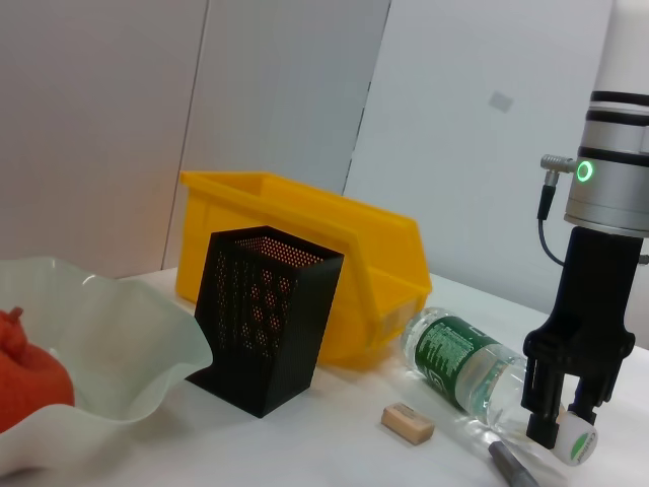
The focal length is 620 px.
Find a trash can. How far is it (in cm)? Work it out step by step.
Position in the image: (304, 244)
Edges: (235, 404), (281, 231)
Span in the image = sqrt((281 - 235)^2 + (404 - 231)^2) = 179 px
Real span: about 13.3 cm
Distance = focal length * real span / span in the image = 620 * 13.3 / 179 = 46.1 cm
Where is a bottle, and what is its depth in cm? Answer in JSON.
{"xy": [462, 364], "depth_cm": 47.9}
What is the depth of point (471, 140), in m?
0.914
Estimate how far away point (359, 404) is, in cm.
46.8
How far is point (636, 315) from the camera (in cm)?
107.6
